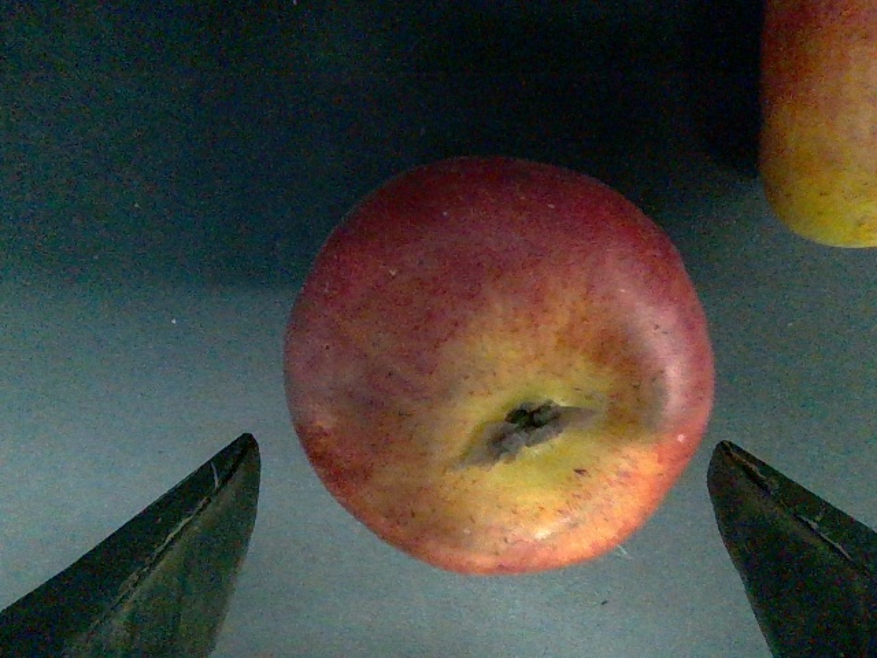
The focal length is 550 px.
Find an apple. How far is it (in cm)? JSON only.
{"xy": [500, 365], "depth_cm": 7.6}
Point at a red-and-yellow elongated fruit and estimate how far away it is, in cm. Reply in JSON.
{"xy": [820, 124], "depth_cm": 10.2}
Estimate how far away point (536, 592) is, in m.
0.165
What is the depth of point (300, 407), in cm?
8.7
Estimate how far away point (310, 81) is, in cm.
13.3
